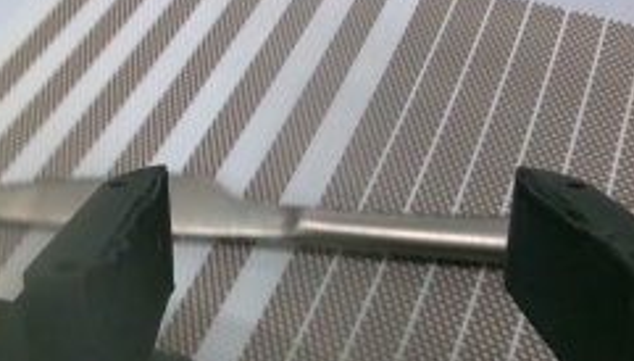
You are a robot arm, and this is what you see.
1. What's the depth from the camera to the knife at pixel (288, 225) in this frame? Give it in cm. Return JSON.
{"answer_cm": 16.7}
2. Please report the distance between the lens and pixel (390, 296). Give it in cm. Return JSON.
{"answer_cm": 15.6}
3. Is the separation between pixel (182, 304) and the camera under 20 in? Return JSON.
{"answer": true}
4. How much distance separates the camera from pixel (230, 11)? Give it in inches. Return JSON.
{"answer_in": 8.4}
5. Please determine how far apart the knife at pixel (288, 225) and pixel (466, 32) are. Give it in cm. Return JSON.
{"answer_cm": 9.4}
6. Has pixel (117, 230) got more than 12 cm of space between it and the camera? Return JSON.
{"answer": false}
